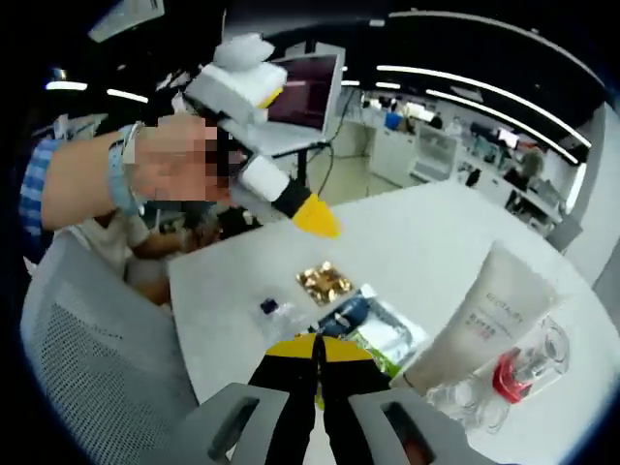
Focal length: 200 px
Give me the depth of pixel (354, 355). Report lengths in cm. 8.4
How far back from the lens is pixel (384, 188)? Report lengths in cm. 249.8
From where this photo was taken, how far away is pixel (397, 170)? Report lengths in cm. 241.3
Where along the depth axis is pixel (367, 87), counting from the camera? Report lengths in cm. 363.0
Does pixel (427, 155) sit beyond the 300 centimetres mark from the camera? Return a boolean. false
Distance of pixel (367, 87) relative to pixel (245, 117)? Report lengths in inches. 198.0
